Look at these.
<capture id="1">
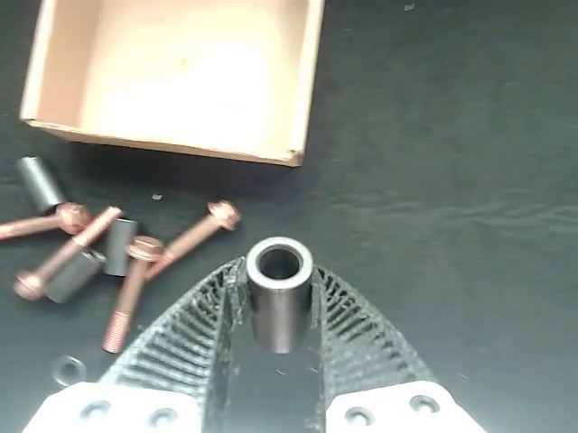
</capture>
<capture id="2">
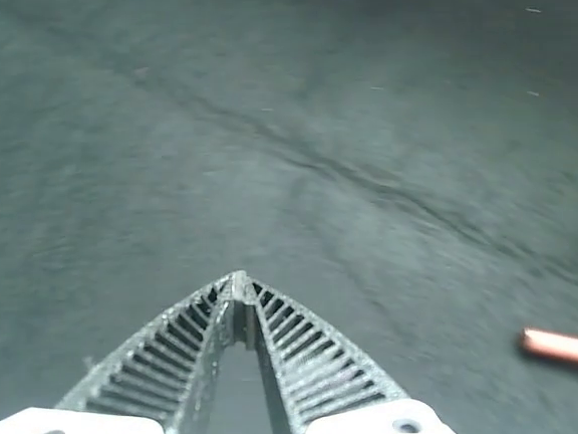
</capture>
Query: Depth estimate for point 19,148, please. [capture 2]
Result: It's roughly 20.1 cm from the lens.
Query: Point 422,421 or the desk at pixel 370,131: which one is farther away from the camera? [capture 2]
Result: The farther one is the desk at pixel 370,131.
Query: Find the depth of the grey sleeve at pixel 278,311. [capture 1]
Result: I'd say 12.1 cm.
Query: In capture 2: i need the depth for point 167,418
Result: Estimated at 7.9 cm.
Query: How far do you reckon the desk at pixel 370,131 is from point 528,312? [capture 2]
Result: My estimate is 10.6 cm.
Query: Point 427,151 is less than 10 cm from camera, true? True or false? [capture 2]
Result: False
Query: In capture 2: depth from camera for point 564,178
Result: I'd say 22.5 cm.
